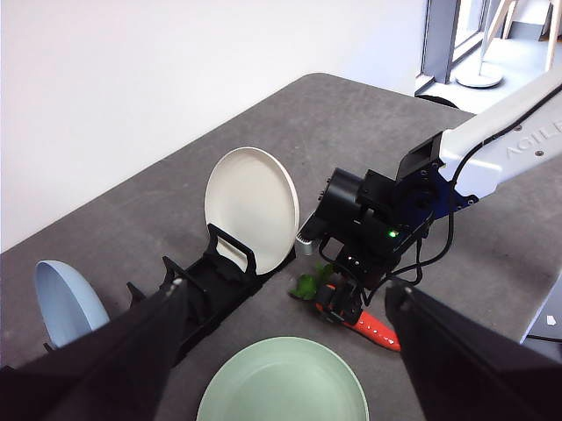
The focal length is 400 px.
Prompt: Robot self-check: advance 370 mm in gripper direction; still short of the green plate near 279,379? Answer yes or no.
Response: No.

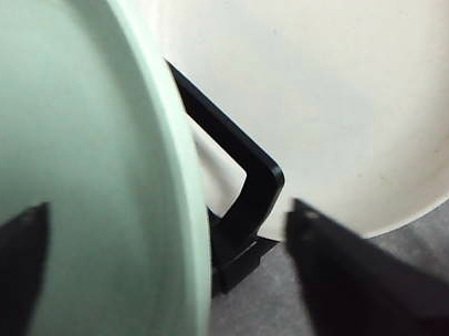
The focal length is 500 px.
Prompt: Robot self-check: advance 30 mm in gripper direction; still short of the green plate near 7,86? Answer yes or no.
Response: Yes.

